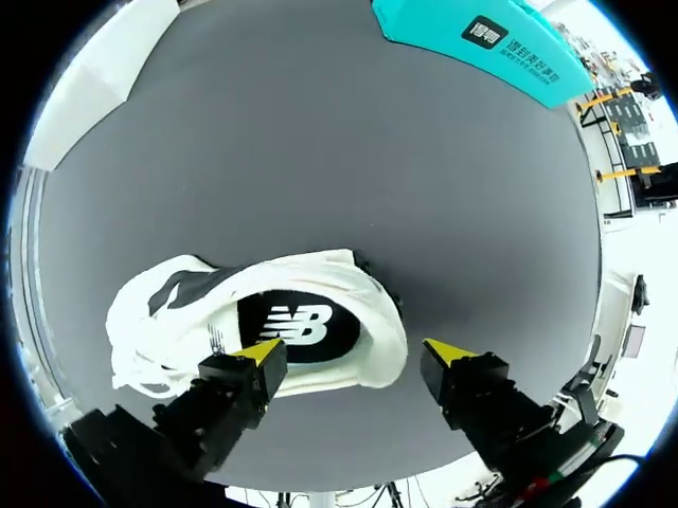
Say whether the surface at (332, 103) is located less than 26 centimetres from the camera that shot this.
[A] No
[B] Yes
[B]
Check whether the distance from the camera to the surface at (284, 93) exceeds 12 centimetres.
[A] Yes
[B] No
[A]
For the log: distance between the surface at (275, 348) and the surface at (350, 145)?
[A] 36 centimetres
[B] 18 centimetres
[B]
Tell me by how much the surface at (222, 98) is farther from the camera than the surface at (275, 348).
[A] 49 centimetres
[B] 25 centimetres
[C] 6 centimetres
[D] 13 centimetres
[C]
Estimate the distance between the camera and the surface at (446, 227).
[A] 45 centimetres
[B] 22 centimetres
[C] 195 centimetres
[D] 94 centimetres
[B]
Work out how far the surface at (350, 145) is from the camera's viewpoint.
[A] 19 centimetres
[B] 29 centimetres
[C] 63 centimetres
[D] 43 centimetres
[A]
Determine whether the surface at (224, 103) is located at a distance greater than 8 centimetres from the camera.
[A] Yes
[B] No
[A]
